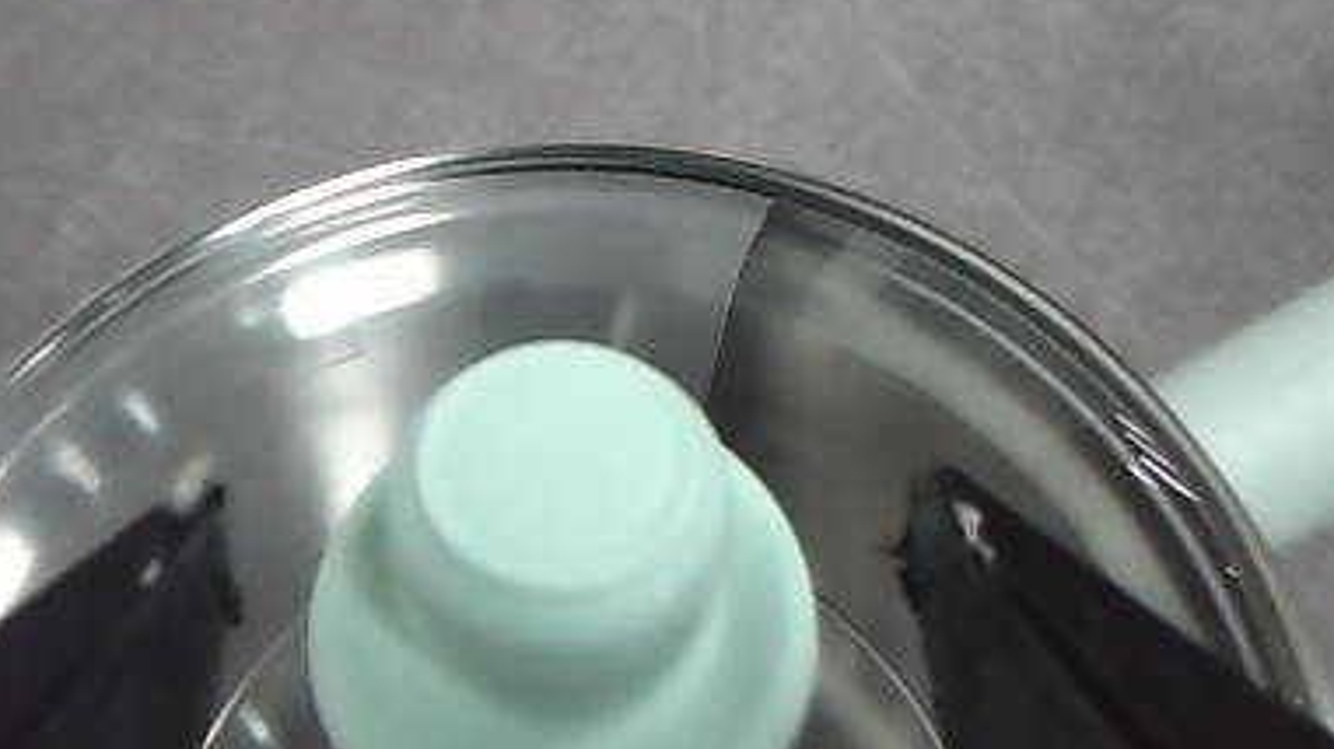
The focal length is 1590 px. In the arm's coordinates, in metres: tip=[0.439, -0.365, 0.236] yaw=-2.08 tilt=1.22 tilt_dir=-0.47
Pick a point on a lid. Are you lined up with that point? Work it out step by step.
Lid: pixel (859, 351)
Where the gripper would land if lowered vertically: (603, 681)
Gap right in the image ≈ 0.032 m
Gap up in the image ≈ 0.070 m
Image right, in the arm's axes = (cos(yaw), sin(yaw)) = (cos(-2.08), sin(-2.08)) = (-0.487, -0.873)
Image up, in the arm's axes = (-sin(yaw), cos(yaw)) = (0.873, -0.487)
Move = gap right * image right + gap up * image up = 0.032 * (-0.487, -0.873) + 0.070 * (0.873, -0.487) = (0.046, -0.062) m
Goal = tip + move = (0.439, -0.365) + (0.046, -0.062) = (0.485, -0.427) m
Length of the move = sqrt(0.046^2 + (-0.062)^2) = 0.077 m
Lined up (within 0.02 m)? 0.077 >= 0.02, so no
